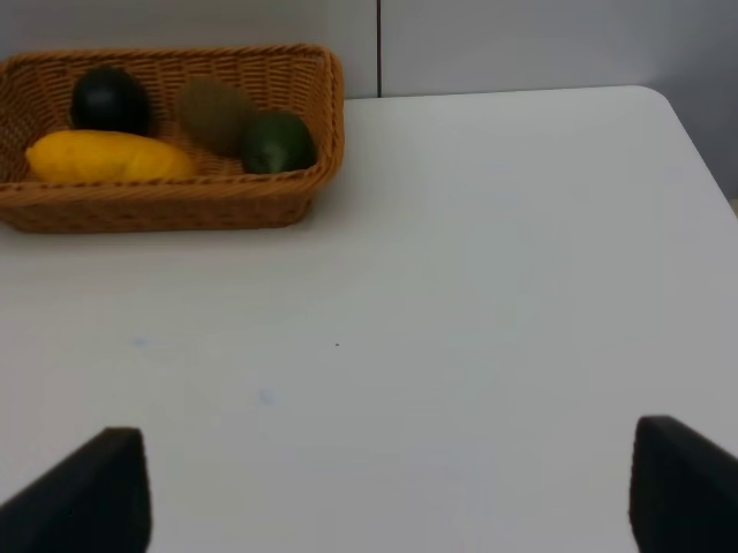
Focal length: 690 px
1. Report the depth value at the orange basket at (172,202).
18.7 in
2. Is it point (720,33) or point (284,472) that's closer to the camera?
Point (284,472)
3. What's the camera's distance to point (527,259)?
19.1 in
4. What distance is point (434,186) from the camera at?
21.5 in
